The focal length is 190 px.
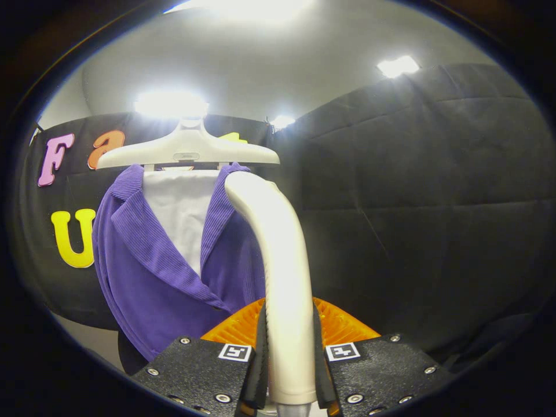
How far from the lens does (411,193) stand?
1.525 feet

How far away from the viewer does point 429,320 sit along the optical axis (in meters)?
0.342

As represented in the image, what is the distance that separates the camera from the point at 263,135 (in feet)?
3.900

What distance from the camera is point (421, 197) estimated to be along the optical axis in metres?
0.436

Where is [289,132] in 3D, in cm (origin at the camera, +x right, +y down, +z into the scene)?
(6.4, -50.8, 102.8)

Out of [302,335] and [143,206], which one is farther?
[143,206]

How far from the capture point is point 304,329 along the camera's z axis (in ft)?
0.270

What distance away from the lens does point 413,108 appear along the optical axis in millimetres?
413

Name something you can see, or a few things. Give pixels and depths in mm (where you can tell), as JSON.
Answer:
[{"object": "purple corduroy jacket", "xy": [145, 272], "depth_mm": 223}, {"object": "white board", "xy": [179, 215], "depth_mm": 280}, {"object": "garment steamer", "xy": [278, 255], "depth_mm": 116}, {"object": "white hanger", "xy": [188, 151]}]

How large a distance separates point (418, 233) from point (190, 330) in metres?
0.621

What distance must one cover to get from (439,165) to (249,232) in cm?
53.7

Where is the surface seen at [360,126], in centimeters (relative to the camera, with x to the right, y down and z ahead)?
(31.0, -36.6, 61.7)

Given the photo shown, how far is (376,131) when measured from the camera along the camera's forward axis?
0.558 metres

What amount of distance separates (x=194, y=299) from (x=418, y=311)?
2.072 ft

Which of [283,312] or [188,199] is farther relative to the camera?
[188,199]

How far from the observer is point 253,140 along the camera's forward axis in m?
1.136

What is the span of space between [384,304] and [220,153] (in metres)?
0.724

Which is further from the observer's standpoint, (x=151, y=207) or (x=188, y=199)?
(x=188, y=199)
